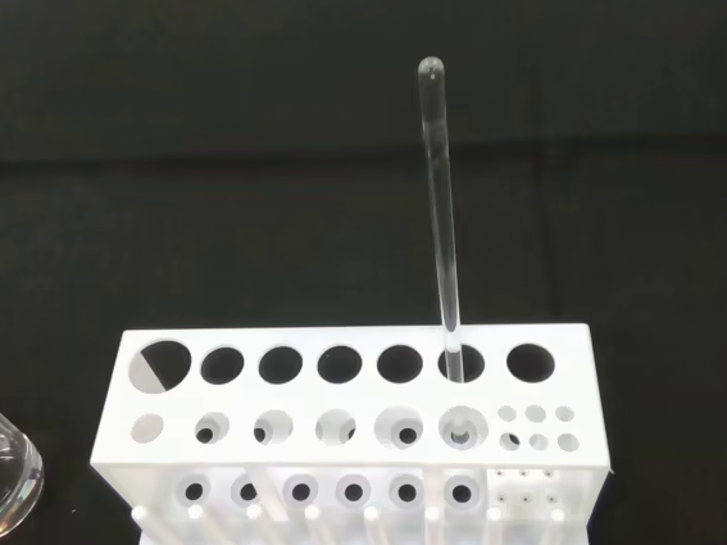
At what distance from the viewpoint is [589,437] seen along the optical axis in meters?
0.336

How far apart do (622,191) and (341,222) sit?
7.39 inches

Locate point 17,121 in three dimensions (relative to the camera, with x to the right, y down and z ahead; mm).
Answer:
(-277, -121, 627)

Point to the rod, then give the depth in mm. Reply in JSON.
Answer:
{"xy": [440, 225], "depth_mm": 301}

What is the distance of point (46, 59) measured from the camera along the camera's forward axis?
0.671 m

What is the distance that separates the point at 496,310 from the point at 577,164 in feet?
0.440

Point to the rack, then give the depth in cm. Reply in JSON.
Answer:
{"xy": [346, 434], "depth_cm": 35.7}

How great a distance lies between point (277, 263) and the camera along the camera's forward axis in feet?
1.697

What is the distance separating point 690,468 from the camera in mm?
414

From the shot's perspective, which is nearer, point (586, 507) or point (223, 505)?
point (586, 507)

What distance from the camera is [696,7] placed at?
0.630 metres

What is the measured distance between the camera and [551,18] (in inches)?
25.12

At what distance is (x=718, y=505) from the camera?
40.2 cm

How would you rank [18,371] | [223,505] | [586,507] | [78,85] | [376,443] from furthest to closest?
[78,85], [18,371], [223,505], [586,507], [376,443]

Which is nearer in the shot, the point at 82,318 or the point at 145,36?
the point at 82,318

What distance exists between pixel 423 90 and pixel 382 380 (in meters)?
0.154

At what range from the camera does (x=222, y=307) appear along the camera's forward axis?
50.1 centimetres

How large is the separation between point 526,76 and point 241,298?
279mm

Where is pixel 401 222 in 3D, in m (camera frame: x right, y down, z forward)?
(0.026, -0.034, 0.529)
